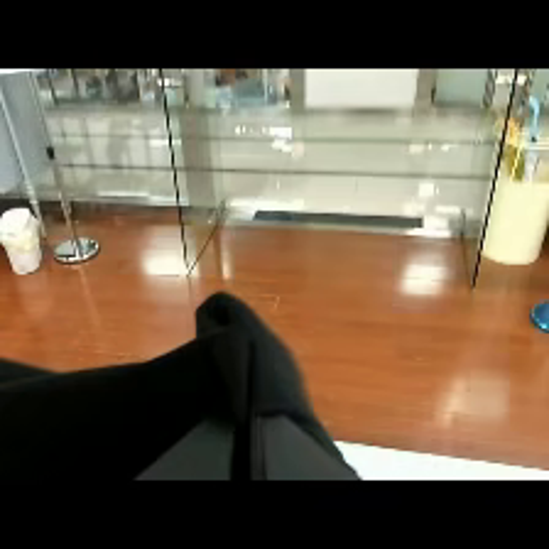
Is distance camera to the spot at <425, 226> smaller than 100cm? no
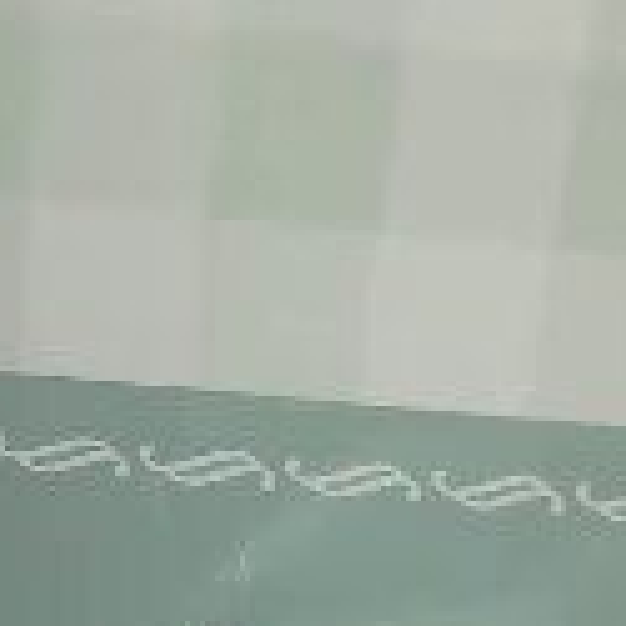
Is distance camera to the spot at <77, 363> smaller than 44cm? yes
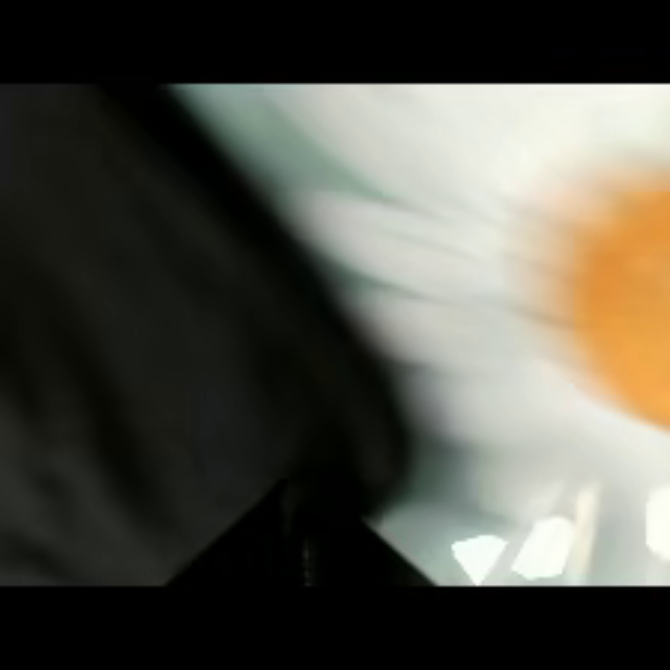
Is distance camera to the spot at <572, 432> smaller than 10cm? no
